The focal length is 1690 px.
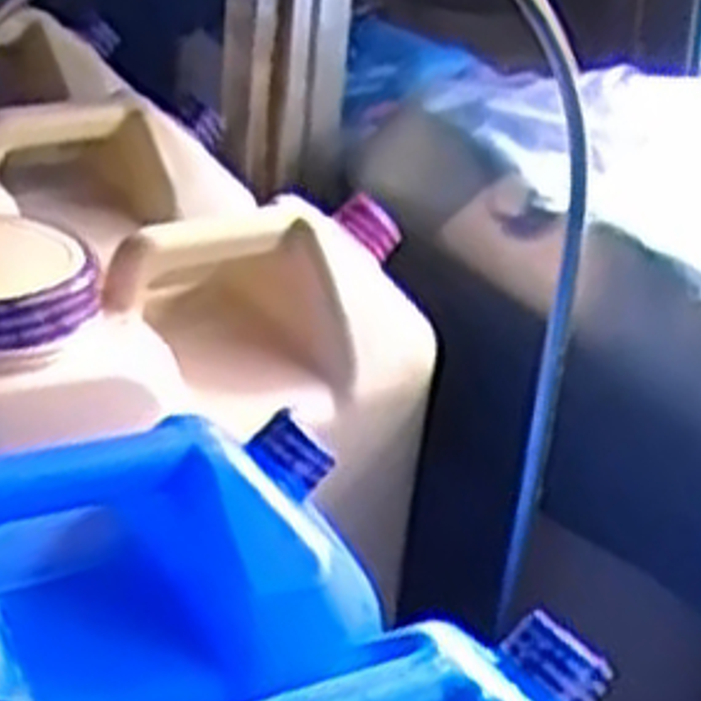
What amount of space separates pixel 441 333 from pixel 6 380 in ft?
0.965

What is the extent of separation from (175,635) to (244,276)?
0.308 m

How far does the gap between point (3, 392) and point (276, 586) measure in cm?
20.9

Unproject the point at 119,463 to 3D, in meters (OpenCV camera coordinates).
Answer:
(-0.106, 0.052, 0.770)

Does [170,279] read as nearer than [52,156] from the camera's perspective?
Yes

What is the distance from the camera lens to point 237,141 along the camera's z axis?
4.173ft

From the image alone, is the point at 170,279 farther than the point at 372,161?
No

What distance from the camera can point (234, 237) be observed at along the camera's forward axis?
1.016m

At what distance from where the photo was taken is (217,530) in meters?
0.777

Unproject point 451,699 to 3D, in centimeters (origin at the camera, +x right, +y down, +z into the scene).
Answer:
(3.7, 12.8, 61.9)

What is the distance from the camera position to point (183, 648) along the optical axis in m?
0.770

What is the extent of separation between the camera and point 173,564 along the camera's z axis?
779 mm

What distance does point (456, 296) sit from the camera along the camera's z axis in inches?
42.01

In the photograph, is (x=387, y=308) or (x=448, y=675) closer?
(x=448, y=675)

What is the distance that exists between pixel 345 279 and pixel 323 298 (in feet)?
0.059

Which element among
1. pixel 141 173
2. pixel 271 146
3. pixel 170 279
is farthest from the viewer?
pixel 271 146

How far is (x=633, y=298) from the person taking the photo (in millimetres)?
1083

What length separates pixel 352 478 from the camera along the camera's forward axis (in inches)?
40.29

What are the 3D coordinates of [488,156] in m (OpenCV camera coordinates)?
(0.096, -0.135, 1.177)

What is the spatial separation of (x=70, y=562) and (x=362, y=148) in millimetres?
598

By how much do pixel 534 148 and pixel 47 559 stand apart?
1.666ft

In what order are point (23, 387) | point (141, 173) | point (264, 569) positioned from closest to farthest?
point (264, 569)
point (23, 387)
point (141, 173)

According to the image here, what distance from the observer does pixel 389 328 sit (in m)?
1.041
